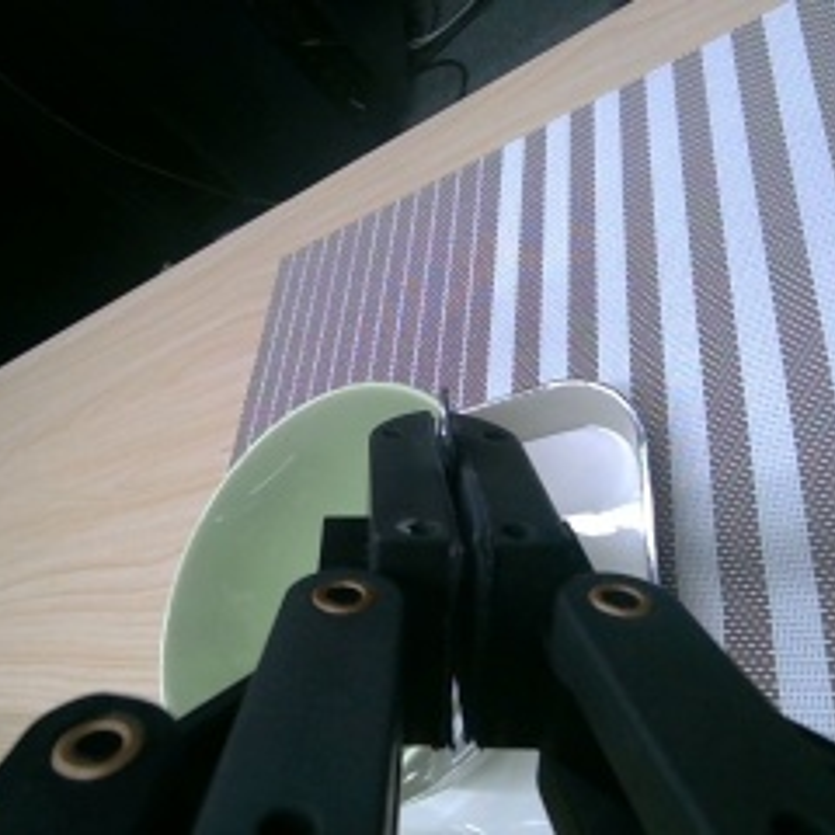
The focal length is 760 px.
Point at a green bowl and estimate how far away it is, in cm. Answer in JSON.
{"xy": [293, 485], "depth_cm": 25.1}
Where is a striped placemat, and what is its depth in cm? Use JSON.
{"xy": [701, 252], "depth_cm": 25.5}
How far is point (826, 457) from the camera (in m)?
0.199
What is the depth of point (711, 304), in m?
0.243
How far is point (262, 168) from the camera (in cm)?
170.1
